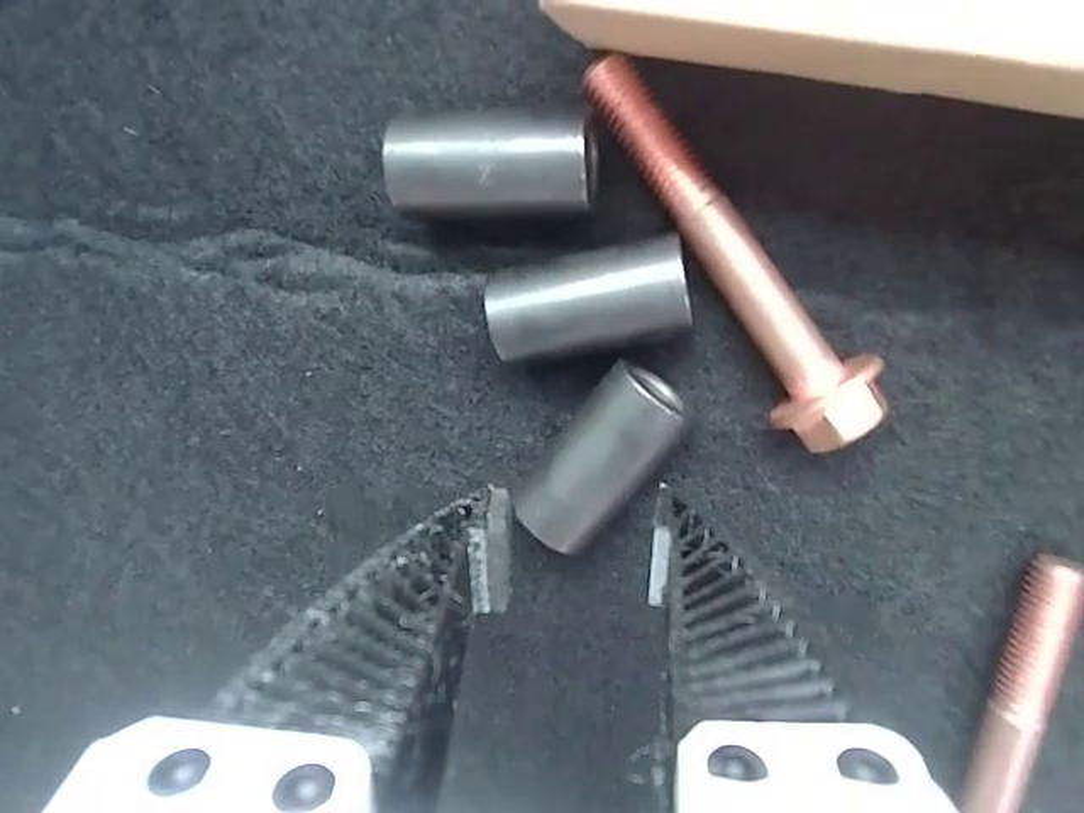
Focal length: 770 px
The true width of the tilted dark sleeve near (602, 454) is 2 cm.
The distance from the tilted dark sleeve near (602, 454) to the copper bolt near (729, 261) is 4 cm.
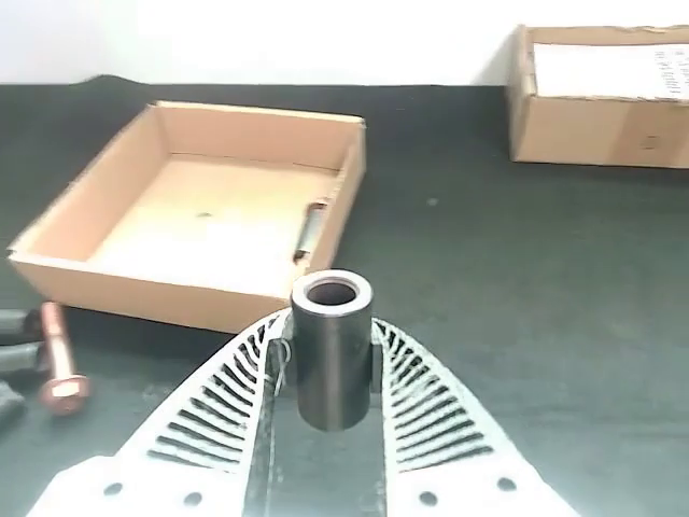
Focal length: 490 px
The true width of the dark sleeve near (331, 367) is 2 cm.
